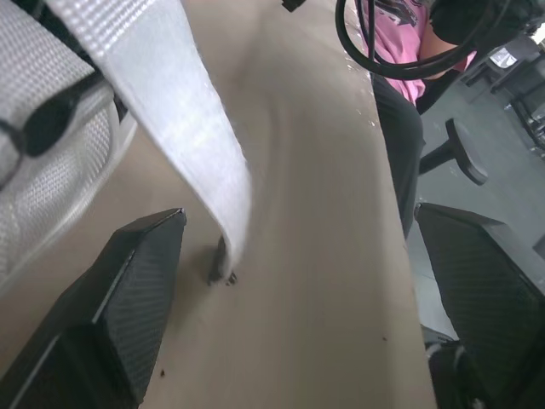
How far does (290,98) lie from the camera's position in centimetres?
20.9

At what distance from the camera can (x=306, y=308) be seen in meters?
0.133

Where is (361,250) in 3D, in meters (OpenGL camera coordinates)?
(0.045, -0.024, -0.171)

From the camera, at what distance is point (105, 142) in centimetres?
11.0

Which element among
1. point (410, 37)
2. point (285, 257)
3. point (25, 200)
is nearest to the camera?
point (25, 200)

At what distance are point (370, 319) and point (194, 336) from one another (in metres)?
0.080

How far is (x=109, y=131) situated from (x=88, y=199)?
0.023 metres

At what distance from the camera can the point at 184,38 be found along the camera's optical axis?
7.8cm

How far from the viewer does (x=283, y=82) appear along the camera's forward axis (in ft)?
0.704

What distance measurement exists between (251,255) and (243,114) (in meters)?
0.081

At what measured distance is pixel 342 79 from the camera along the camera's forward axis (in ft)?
0.866

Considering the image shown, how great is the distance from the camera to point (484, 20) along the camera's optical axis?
150mm

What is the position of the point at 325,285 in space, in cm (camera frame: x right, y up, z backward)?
(2.3, -3.5, -14.5)

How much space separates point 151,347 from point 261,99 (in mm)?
151

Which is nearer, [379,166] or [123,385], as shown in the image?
[123,385]

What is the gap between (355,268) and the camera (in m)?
0.161

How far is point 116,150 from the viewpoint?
12.1 centimetres

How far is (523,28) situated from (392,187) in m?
0.138

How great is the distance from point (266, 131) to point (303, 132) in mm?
28

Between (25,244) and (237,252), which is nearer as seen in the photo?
(25,244)

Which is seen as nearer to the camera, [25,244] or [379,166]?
[25,244]

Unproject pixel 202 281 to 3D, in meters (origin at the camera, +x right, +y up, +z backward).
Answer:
(-0.024, -0.027, -0.116)

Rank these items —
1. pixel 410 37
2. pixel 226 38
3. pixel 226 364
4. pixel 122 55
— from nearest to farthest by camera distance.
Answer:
pixel 122 55 < pixel 226 364 < pixel 226 38 < pixel 410 37
